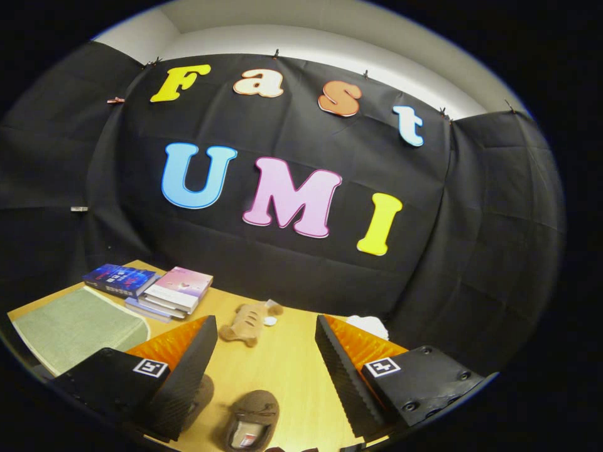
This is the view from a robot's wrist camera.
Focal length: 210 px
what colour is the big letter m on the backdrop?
pinkish purple
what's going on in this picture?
a two-fingered gripper reaches over a wooden table with books, a tan plush toy and brown shoes on it, in front of a black cloth backdrop with colourful letters.
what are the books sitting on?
the wooden table
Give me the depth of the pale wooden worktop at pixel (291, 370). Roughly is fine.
Approximately 40 cm
